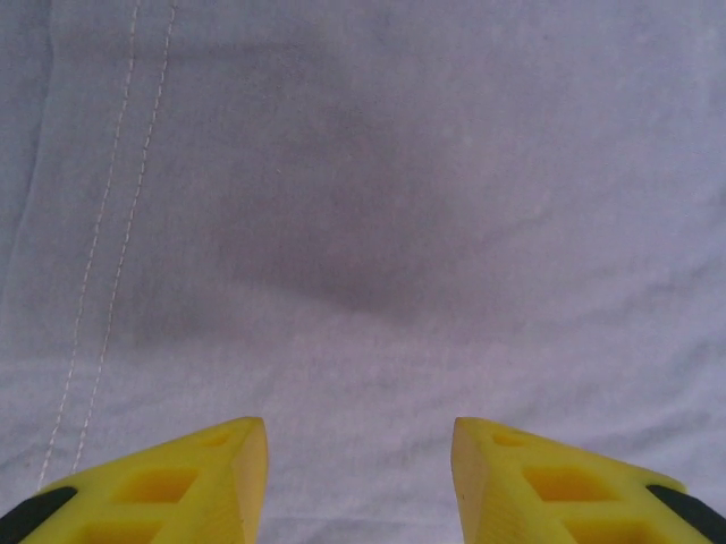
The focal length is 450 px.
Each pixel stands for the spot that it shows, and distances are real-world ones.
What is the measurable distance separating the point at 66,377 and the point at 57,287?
0.024 metres

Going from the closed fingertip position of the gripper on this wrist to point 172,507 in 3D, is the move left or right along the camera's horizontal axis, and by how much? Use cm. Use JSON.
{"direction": "left", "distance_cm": 2.5}

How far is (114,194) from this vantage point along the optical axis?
0.103m

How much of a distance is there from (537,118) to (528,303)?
52 mm

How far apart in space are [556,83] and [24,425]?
0.535 feet

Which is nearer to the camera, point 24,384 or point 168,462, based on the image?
point 168,462

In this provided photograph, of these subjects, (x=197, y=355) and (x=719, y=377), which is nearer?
(x=197, y=355)

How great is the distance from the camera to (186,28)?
0.321 feet

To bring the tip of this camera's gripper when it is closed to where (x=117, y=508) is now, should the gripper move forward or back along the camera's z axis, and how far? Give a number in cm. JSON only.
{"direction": "back", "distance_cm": 3.4}

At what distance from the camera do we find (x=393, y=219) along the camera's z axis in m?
0.117

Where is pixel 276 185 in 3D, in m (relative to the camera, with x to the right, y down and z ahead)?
(-0.020, -0.022, 0.109)

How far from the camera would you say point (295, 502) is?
0.131 meters

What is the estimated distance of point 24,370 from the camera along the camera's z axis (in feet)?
0.354

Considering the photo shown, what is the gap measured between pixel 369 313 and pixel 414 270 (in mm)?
17

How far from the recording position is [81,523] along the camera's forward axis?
0.185 ft

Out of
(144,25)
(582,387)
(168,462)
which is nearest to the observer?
(168,462)

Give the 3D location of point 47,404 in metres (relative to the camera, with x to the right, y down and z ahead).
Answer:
(-0.078, 0.033, 0.111)

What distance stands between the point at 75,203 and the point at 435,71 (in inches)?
3.60

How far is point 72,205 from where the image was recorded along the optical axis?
0.333 feet

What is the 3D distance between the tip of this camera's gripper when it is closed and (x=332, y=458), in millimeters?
43

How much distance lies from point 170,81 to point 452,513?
149mm

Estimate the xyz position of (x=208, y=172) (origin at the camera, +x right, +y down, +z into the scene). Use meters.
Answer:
(-0.035, -0.024, 0.106)

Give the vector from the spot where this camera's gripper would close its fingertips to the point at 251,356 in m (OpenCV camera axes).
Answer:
(-0.029, -0.013, 0.026)

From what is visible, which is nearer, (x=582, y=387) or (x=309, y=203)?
(x=309, y=203)

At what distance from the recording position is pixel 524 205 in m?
0.123

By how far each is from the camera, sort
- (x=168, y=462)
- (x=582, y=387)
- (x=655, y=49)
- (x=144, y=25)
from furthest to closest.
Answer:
(x=582, y=387)
(x=655, y=49)
(x=144, y=25)
(x=168, y=462)

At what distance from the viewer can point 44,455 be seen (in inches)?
4.47
